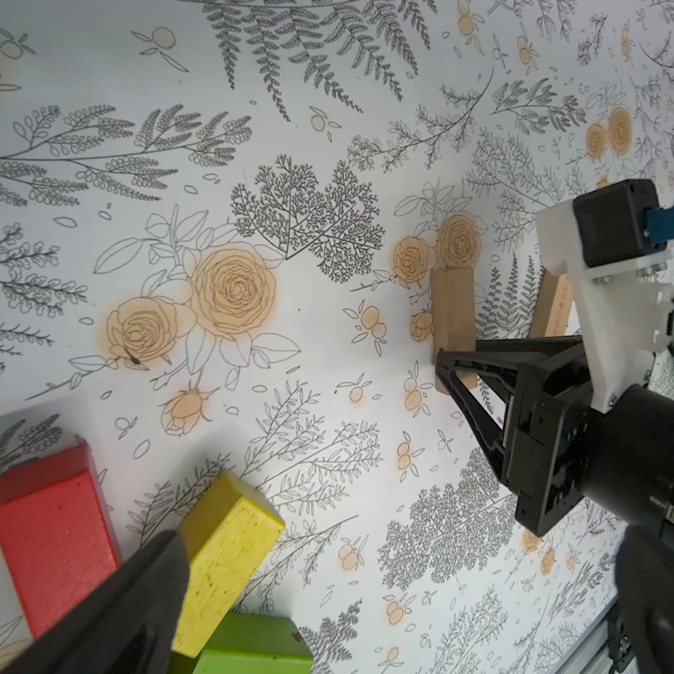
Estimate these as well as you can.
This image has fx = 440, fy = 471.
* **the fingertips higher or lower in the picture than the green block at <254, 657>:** higher
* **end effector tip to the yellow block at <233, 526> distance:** 12.5 cm
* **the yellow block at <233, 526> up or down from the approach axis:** down
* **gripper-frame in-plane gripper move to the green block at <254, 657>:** 6.4 cm to the left; 14.0 cm down
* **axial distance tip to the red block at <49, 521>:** 4.2 cm
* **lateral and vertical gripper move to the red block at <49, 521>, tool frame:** 12.0 cm to the left; 4.5 cm down
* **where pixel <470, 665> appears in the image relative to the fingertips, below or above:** below
